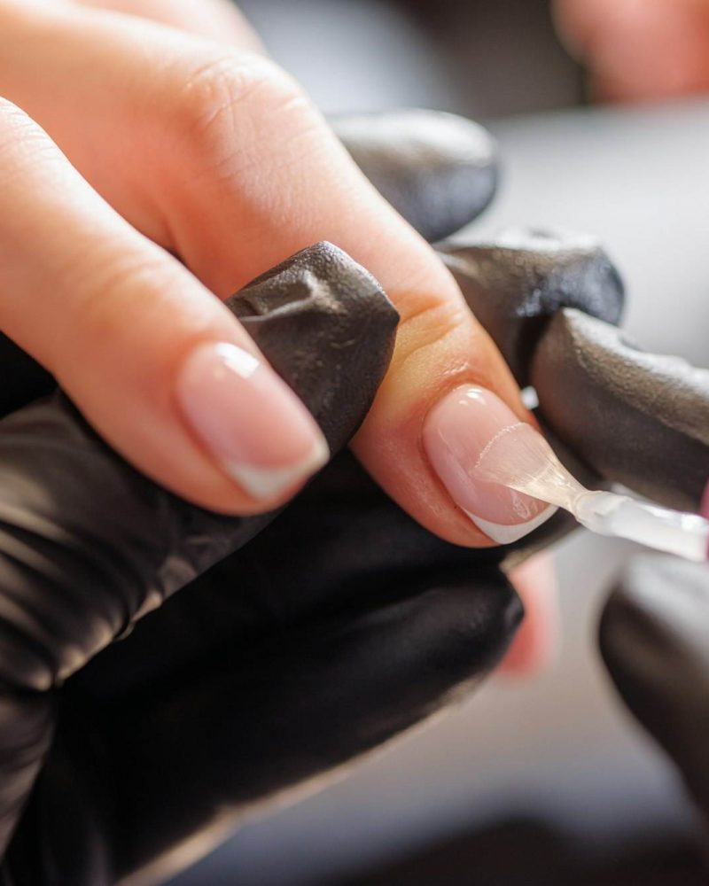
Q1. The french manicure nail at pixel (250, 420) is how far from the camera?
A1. 10.8 centimetres

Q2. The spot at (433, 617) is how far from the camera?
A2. 13.6 centimetres

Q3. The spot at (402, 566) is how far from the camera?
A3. 13.8 centimetres

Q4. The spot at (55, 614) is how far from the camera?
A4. 11.6 centimetres

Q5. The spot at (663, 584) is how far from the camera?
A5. 16.1 centimetres

